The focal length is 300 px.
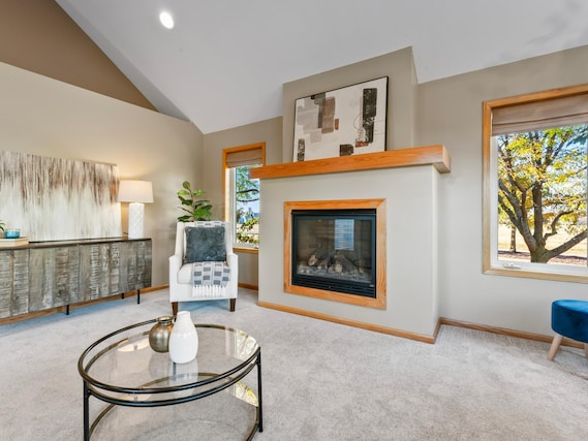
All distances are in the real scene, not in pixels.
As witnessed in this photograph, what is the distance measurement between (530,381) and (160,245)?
4244 mm

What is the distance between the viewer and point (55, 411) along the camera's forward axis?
158 centimetres

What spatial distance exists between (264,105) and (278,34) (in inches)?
40.8

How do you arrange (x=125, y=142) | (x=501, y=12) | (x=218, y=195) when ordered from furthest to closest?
1. (x=218, y=195)
2. (x=125, y=142)
3. (x=501, y=12)

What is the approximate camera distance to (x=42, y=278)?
9.06 feet

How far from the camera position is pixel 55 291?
2840 millimetres

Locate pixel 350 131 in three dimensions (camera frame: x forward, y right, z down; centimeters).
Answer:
(312, 57, -91)

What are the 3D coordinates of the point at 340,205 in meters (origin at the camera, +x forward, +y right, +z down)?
(3.00, 0.45, -0.15)

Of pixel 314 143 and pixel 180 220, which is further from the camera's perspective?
pixel 180 220

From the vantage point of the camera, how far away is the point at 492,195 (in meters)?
2.97

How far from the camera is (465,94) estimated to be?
2997 mm

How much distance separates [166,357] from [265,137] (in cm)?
335

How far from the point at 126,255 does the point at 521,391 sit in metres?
3.73

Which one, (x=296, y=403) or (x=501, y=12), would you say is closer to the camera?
(x=296, y=403)

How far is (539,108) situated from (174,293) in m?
3.89

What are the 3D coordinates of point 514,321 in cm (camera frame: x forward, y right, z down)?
(281, 198, 91)

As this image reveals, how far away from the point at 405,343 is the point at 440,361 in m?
0.34

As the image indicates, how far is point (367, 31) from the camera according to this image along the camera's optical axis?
9.24 feet

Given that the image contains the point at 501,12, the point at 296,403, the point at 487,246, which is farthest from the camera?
the point at 487,246

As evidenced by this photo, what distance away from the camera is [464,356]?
2.37m

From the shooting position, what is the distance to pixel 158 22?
3401mm

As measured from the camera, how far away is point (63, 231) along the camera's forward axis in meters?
3.28
